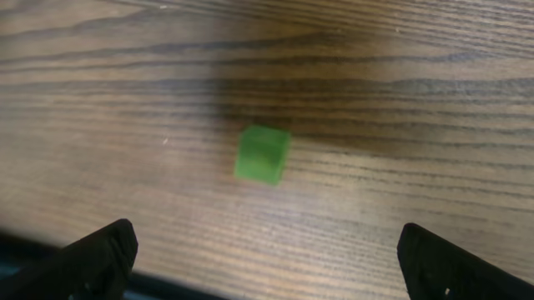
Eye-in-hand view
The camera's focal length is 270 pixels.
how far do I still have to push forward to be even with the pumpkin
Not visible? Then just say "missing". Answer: missing
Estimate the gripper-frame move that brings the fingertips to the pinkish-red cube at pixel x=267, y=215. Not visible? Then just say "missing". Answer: missing
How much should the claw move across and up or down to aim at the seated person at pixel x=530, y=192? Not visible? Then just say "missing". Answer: missing
